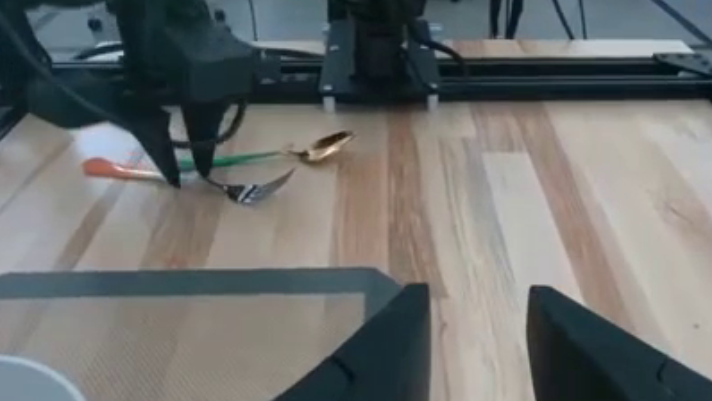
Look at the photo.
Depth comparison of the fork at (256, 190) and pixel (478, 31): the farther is pixel (478, 31).
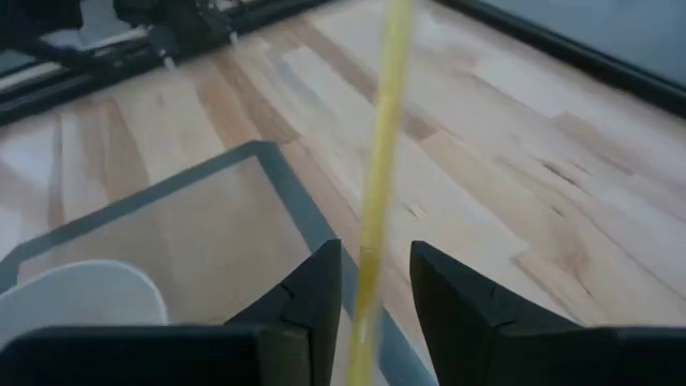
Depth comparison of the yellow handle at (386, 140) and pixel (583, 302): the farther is the yellow handle at (386, 140).
